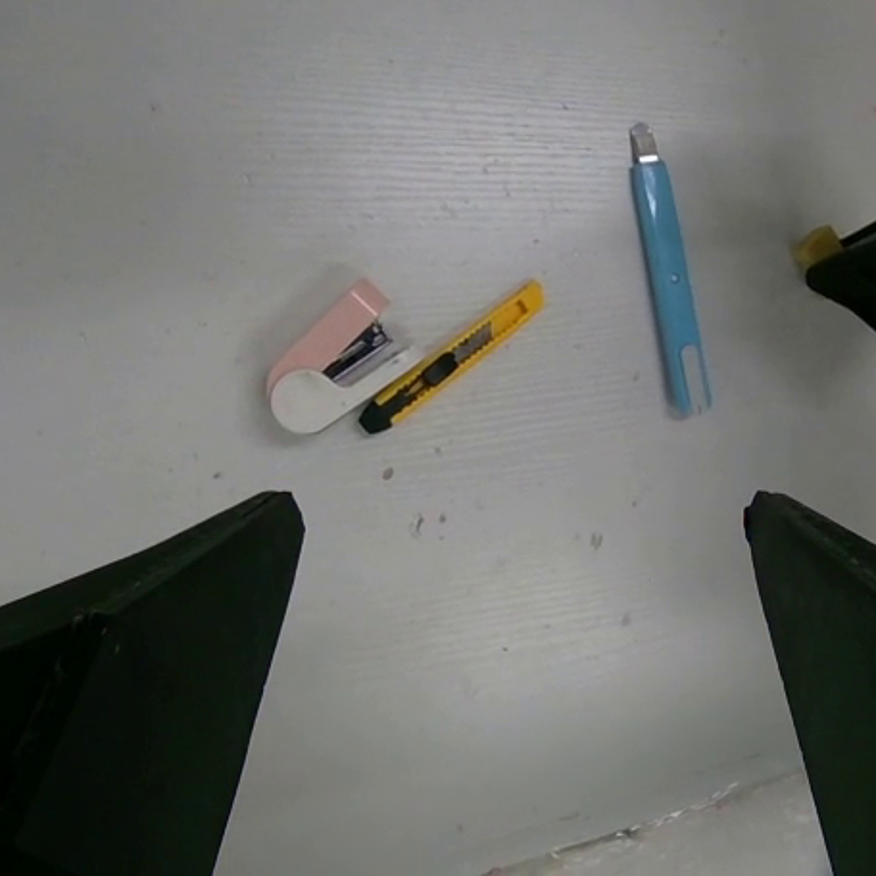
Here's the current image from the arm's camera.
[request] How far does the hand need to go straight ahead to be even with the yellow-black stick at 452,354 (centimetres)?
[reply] The yellow-black stick at 452,354 is 15.3 cm ahead.
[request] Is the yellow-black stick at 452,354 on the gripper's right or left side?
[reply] Pretty sure it's left.
